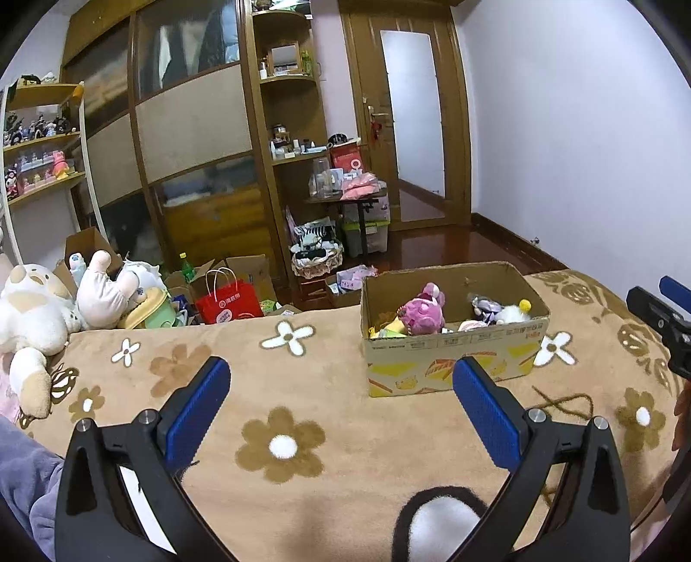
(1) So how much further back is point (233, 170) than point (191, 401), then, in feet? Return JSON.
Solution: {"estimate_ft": 3.9}
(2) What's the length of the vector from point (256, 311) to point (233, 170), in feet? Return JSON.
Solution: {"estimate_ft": 2.5}
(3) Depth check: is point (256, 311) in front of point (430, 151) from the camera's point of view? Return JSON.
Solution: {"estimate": true}
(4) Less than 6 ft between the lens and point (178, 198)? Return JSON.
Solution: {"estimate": true}
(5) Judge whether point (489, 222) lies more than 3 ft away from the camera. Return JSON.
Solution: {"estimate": true}
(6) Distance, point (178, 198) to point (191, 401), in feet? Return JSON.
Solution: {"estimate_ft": 5.1}
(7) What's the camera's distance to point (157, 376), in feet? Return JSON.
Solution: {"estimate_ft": 1.3}
